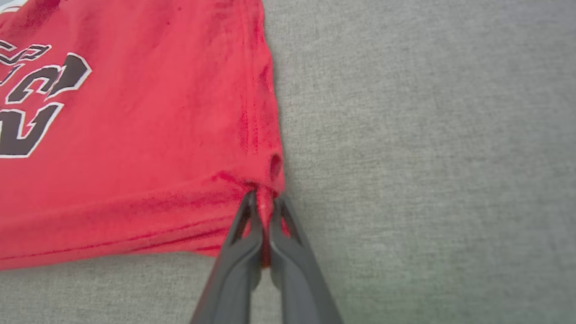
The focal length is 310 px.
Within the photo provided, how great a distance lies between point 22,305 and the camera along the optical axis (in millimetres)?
140

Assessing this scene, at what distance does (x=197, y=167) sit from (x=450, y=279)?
12.2cm

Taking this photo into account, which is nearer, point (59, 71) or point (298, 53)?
point (298, 53)

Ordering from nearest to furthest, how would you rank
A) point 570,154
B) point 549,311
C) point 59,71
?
point 549,311 → point 570,154 → point 59,71

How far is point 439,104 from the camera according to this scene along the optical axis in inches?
5.86

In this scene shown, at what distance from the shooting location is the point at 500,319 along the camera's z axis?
106mm

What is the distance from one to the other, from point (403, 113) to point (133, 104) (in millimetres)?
157

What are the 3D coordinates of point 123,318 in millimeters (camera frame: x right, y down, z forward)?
(-76, 72, 128)

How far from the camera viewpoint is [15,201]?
167 mm

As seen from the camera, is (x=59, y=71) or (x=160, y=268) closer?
(x=160, y=268)

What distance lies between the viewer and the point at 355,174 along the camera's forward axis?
0.455 ft

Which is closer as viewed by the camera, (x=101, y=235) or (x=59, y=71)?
(x=101, y=235)

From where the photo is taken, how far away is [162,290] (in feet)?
0.427

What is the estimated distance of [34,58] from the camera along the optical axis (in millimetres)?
238

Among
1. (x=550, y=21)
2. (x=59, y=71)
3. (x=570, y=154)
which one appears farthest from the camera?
(x=59, y=71)

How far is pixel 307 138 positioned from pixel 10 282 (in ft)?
0.594

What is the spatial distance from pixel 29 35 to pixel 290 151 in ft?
0.942

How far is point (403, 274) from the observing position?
117 millimetres

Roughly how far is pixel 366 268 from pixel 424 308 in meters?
0.024

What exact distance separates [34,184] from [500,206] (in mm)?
245

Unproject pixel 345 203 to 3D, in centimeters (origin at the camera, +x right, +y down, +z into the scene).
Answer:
(2.5, 1.8, 13.3)

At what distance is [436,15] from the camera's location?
0.178 metres

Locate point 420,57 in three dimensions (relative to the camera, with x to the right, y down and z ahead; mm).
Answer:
(68, -54, 164)
